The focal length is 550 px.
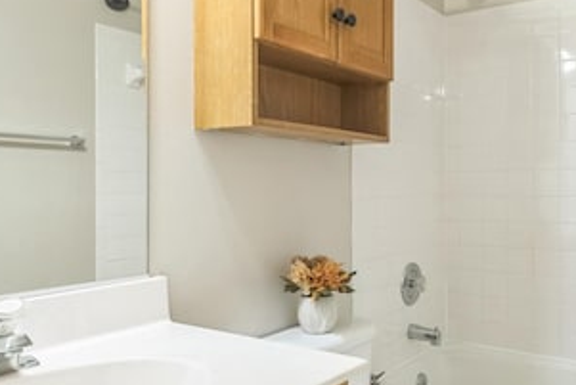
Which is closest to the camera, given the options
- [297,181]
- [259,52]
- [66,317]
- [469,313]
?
[66,317]

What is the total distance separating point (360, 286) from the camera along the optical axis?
200 centimetres

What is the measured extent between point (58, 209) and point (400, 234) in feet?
4.62

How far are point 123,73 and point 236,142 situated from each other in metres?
0.36

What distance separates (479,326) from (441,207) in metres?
0.57

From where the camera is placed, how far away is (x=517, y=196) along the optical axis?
2288mm

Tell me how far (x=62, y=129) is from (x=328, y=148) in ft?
2.89

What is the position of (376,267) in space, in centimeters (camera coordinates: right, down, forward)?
(35, 29, 208)

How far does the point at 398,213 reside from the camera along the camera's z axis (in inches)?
87.8

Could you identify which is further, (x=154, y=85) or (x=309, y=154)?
(x=309, y=154)

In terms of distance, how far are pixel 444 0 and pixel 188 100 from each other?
1.63 meters

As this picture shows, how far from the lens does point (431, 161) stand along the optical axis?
96.1 inches

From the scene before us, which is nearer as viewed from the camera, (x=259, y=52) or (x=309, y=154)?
(x=259, y=52)

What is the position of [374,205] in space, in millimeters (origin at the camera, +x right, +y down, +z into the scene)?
(344, 50, 2081)

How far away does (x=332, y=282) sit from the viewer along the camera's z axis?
1.59 metres

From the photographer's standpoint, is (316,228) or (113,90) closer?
(113,90)

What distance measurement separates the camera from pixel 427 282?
7.80ft

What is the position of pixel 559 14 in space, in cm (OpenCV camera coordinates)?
(116, -76, 216)

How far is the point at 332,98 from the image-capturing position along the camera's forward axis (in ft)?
5.96

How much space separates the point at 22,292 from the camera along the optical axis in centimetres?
112

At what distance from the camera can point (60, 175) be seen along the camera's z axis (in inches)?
47.4

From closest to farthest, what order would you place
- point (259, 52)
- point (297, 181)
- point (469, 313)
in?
point (259, 52) → point (297, 181) → point (469, 313)

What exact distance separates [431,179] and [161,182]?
1.45 metres
